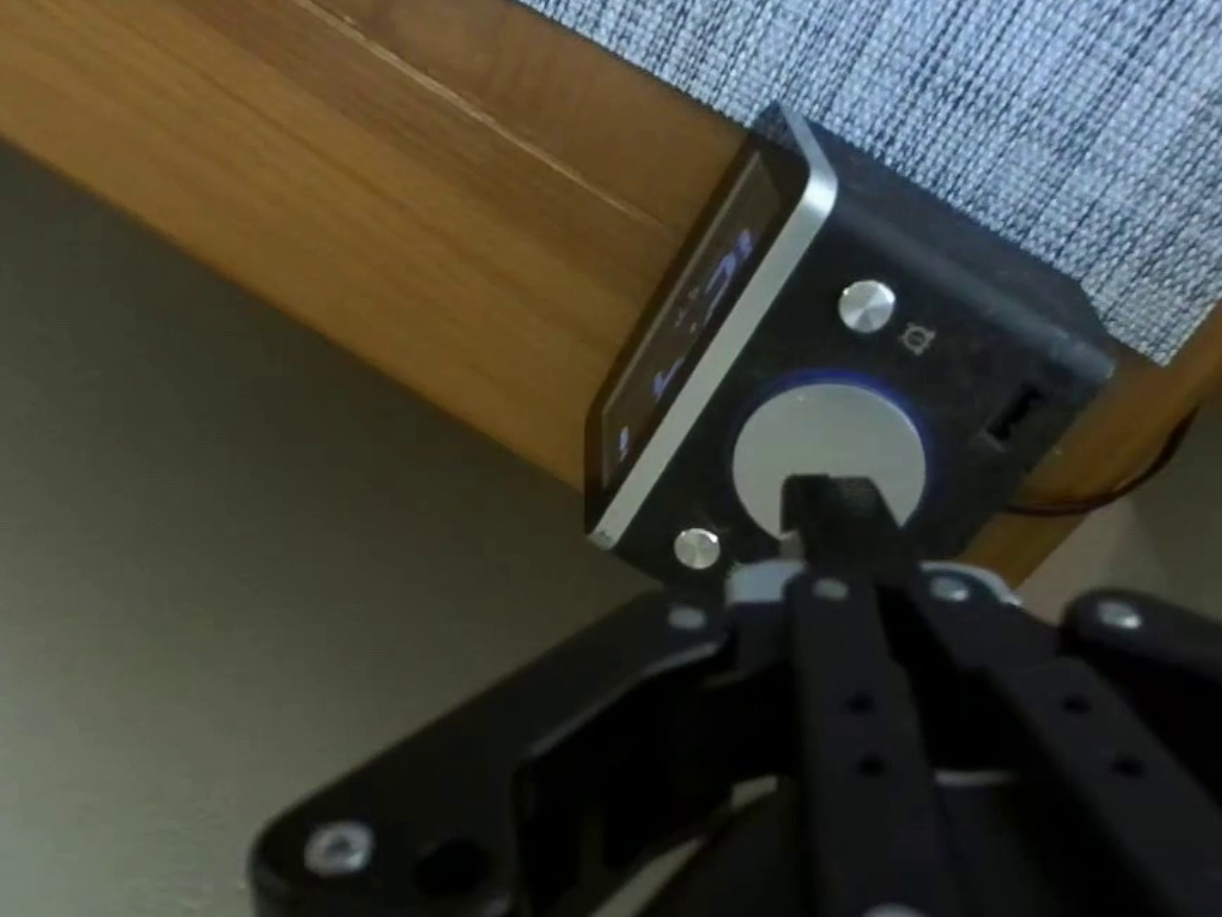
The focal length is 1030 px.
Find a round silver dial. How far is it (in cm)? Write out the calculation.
Position in the image: (827, 431)
Edge pixels: (732, 465), (923, 445)
Apparent size = sqrt((923 - 732)^2 + (465 - 445)^2) = 192 px
Physical size: about 3.7 cm
Depth = focal length * physical size / apparent size = 1030 * 3.7 / 192 = 19.8 cm
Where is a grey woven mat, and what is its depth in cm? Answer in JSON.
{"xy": [936, 30], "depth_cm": 23.2}
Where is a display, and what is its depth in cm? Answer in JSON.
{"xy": [689, 324], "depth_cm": 21.9}
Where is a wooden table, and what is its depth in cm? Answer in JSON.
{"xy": [331, 183], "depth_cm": 27.5}
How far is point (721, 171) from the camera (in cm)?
25.4
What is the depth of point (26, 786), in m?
0.384
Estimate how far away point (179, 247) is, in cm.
29.1
